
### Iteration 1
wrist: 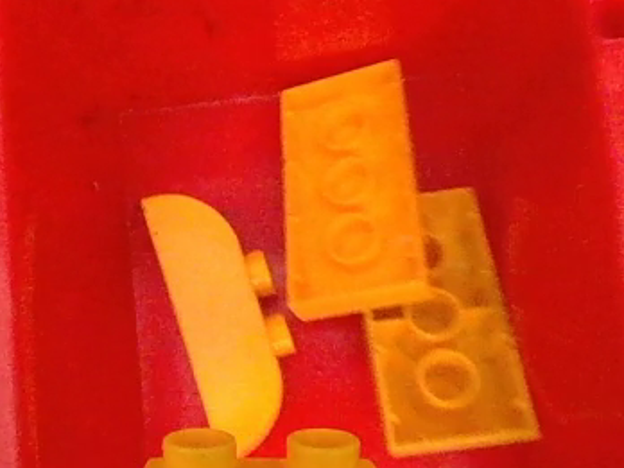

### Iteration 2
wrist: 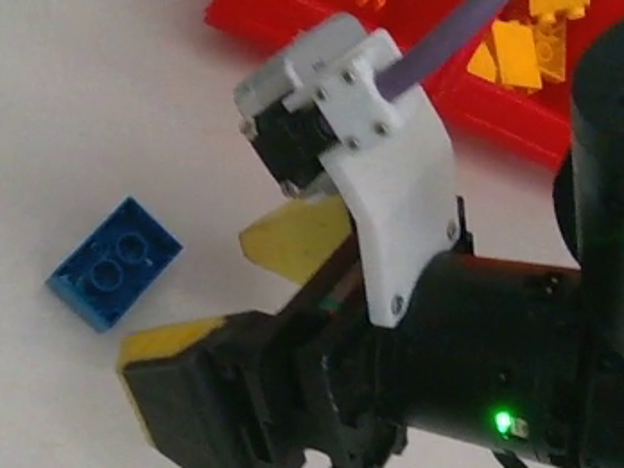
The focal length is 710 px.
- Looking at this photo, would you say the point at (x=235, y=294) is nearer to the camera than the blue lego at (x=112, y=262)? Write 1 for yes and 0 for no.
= 0
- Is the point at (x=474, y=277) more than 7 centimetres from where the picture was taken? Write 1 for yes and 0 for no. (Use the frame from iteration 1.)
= 1
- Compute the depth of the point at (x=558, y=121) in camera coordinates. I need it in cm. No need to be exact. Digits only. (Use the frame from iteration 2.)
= 40
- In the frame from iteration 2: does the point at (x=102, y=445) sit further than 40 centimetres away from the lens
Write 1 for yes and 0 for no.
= 0
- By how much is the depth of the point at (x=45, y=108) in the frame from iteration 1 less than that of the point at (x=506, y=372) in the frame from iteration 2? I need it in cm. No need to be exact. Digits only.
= 4
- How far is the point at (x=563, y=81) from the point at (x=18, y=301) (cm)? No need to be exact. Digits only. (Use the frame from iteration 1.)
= 11
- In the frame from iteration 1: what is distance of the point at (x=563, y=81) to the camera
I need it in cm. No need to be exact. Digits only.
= 13
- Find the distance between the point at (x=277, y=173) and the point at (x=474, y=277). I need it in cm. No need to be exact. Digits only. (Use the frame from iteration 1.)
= 6
